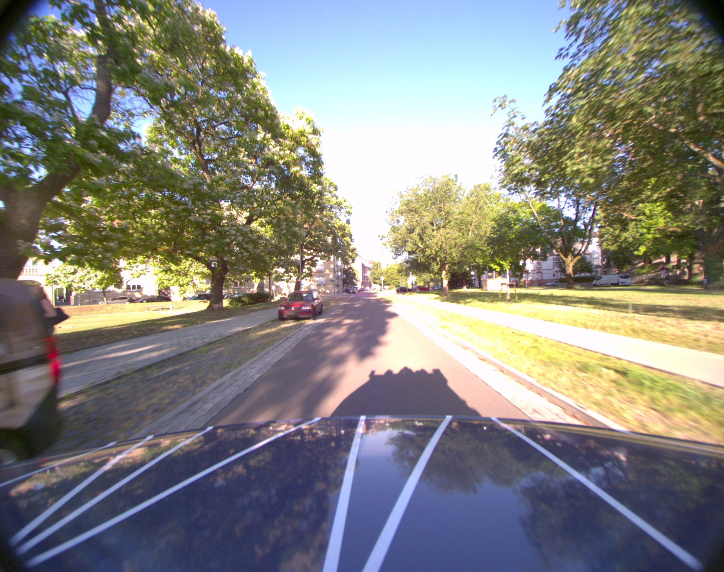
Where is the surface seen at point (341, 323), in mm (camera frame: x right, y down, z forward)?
(-1025, 1605, 11953)

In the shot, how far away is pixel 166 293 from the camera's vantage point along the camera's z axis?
52.2 m

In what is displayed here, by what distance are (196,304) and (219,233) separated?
1187 inches

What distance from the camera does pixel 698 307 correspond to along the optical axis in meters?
10.1

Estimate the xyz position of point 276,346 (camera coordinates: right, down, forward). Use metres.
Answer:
(-2.55, 1.68, 7.49)

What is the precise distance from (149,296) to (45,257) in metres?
56.5

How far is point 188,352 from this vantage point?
6.77 m

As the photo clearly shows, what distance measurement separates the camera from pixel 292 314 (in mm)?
11693

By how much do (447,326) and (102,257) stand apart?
36.3ft

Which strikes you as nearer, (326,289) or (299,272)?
(299,272)

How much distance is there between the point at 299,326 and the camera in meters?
11.2

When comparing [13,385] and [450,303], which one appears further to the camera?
[450,303]

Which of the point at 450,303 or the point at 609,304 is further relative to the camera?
the point at 450,303

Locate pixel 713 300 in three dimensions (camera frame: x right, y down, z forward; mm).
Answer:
(16750, 566, 12159)

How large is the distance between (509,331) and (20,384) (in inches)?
365

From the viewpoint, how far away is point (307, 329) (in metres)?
10.5

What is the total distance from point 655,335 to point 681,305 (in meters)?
8.05

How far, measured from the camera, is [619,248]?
43584mm

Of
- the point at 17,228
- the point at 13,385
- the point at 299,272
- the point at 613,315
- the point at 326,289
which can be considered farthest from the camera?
the point at 326,289

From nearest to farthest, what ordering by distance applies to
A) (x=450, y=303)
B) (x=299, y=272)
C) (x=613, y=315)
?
1. (x=613, y=315)
2. (x=450, y=303)
3. (x=299, y=272)

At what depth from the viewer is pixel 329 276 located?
198 ft

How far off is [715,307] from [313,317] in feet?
53.8

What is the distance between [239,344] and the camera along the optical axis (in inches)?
307
